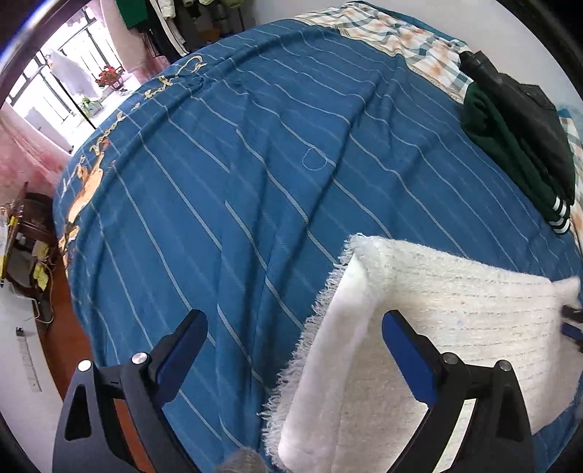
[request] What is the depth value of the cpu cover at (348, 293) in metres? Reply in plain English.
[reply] I can't tell, because I don't see any cpu cover.
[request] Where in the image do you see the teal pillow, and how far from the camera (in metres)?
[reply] I can't spot any teal pillow.
[request] The spot at pixel (239, 183) — depth in metres? Reply in plain English.
[reply] The camera is separated from the spot at pixel (239, 183) by 0.247 m.
[request] Can you see a blue striped bedspread? Reply YES or NO.
[reply] YES.
